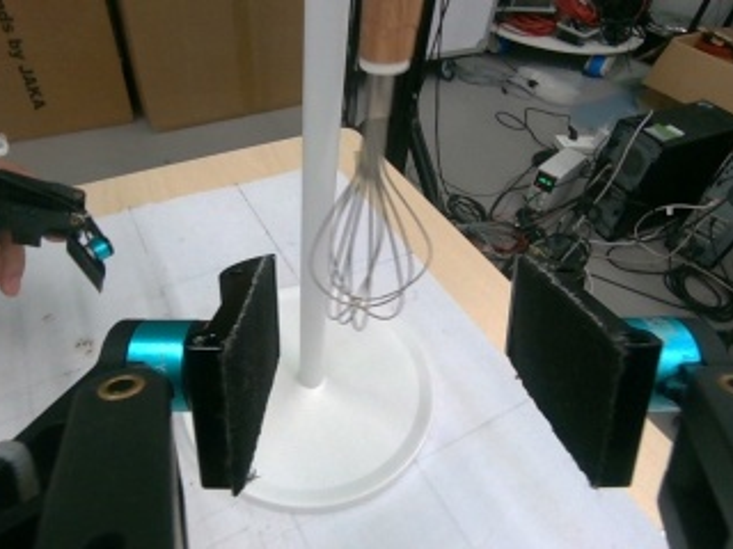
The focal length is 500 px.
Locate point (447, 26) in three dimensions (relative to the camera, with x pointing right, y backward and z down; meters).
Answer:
(0.362, -2.250, -1.119)

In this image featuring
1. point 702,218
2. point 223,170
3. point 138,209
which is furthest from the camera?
point 702,218

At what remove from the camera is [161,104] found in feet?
5.794

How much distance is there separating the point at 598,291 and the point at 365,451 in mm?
1264

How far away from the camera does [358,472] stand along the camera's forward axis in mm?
364

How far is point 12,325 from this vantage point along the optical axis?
432 millimetres

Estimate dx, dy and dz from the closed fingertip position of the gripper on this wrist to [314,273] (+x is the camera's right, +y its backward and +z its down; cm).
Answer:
(-3.5, -19.0, -0.7)

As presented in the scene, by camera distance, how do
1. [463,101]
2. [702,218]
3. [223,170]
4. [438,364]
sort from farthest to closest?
[463,101] → [702,218] → [223,170] → [438,364]

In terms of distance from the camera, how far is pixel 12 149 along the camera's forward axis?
65.36 inches

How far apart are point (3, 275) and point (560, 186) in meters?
1.548

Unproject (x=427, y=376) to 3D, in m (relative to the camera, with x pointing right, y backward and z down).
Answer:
(0.051, -0.428, 0.087)

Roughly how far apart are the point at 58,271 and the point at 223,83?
1557 millimetres

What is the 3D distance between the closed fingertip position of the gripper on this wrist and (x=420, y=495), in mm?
301

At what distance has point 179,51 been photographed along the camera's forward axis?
168.1cm

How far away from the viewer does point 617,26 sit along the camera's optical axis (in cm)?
245.4

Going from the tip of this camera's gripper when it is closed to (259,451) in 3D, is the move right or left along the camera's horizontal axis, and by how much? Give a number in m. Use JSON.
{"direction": "left", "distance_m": 0.083}

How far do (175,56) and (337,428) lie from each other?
169.4cm

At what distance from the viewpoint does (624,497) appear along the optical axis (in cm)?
38.2

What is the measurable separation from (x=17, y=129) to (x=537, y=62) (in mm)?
2301

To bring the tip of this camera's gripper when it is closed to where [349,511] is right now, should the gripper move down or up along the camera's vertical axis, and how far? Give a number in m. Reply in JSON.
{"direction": "down", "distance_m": 0.163}

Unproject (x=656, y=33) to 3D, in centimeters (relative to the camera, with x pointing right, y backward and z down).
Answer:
(145.8, -256.4, -122.0)

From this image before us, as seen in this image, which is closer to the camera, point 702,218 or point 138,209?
point 138,209

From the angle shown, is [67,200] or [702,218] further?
[702,218]

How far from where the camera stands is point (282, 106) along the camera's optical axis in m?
2.047

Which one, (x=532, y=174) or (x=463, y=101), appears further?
(x=463, y=101)

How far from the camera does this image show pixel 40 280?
18.60 inches

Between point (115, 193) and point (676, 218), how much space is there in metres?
1.527
